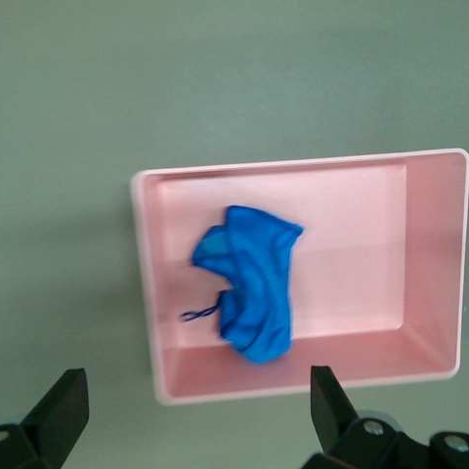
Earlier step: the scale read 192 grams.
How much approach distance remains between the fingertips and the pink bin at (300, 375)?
246 millimeters
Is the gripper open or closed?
It is open
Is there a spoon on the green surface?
No, there is no spoon on the green surface.
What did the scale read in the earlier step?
The scale read 192 grams.
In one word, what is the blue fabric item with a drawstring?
Pouch
